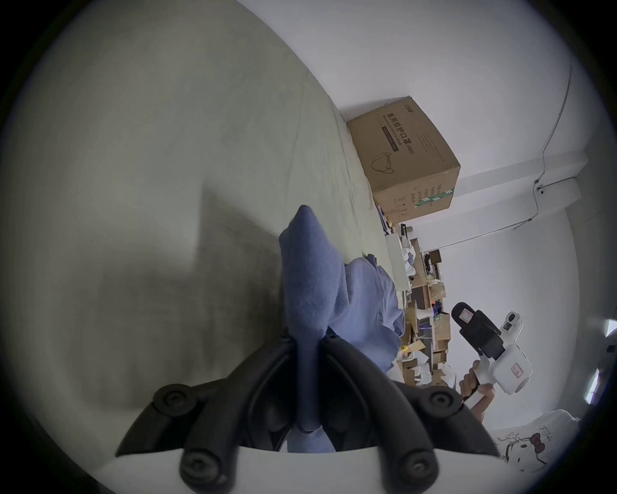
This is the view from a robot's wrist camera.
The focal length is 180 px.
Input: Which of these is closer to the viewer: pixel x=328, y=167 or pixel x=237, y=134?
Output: pixel x=237, y=134
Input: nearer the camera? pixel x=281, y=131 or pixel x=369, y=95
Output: pixel x=281, y=131
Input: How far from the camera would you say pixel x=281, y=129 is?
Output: around 20 cm
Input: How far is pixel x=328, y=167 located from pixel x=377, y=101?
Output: around 101 cm
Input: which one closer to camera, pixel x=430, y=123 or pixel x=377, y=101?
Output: pixel x=430, y=123
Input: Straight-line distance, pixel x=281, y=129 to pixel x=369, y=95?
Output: around 106 cm
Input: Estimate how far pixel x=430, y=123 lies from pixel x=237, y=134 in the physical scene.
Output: around 111 cm
